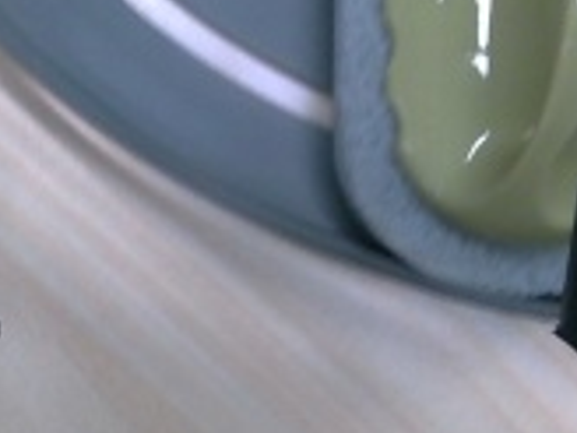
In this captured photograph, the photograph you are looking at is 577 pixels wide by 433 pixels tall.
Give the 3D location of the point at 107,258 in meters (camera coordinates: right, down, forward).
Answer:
(-0.044, 0.010, 0.183)

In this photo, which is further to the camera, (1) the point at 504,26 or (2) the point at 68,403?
(2) the point at 68,403

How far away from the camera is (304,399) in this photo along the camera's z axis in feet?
0.63

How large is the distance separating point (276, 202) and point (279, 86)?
0.03 meters

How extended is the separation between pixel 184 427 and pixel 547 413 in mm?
90

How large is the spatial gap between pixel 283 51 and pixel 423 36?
0.04 meters

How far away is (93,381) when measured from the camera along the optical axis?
0.18m

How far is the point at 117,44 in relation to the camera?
0.18 meters

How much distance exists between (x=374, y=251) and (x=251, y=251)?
2.9 centimetres

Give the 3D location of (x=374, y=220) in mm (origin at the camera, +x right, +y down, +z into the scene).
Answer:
(18, 1, 167)

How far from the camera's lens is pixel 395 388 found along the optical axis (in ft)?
0.64

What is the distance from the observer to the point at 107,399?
185 mm

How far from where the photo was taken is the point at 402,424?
0.641 ft

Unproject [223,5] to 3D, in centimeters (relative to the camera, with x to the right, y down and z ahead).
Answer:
(-1.6, -5.1, 18.2)

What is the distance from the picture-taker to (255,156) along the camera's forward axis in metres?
0.18

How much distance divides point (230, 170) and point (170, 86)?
0.03 metres

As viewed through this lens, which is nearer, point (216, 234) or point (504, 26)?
point (504, 26)

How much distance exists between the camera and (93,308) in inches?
7.20

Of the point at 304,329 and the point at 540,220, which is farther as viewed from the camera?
the point at 304,329

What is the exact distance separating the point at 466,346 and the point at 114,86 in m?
0.11

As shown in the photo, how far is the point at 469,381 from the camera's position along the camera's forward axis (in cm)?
19.7
